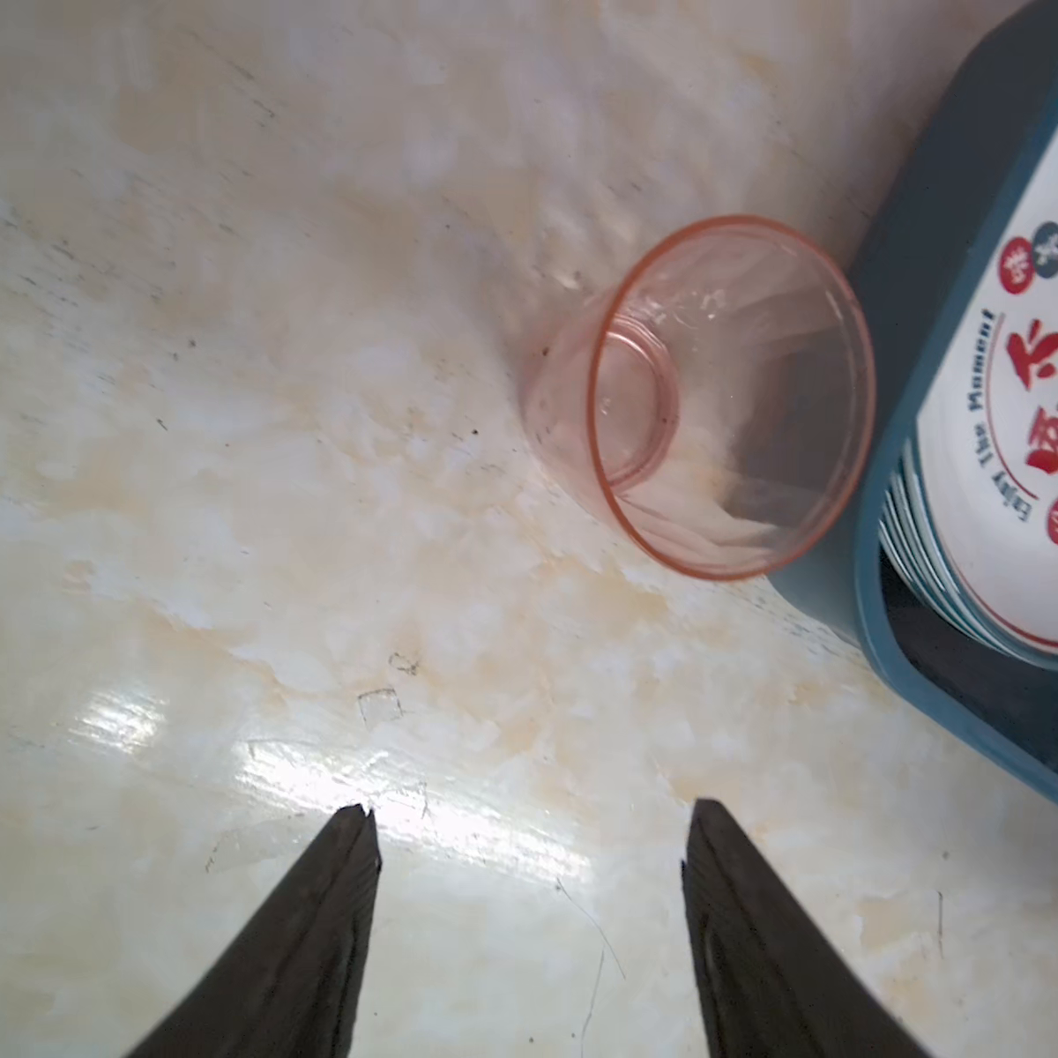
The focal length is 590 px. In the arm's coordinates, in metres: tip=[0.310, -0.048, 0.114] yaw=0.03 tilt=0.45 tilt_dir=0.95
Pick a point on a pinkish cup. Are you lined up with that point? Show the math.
Pinkish cup: pixel (703, 393)
Spot straight below the gripper: (425, 633)
Offset right in the picture ≈ 0.100 m
Offset up in the picture ≈ 0.074 m
Picture right, in the arm's axes = (cos(yaw), sin(yaw)) = (cos(0.03), sin(0.03)) = (1.000, 0.030)
Picture up, in the arm's axes = (-sin(yaw), cos(yaw)) = (-0.030, 1.000)
Move = offset right · picture right + offset up · picture up = 0.100 · (1.000, 0.030) + 0.074 · (-0.030, 1.000) = (0.098, 0.077) m
Target = tip + move = (0.310, -0.048) + (0.098, 0.077) = (0.408, 0.029) m
Distance to move = √(0.098² + 0.077²) = 0.125 m
Lined up (within 0.02 m)? 0.125 ≥ 0.02, so no
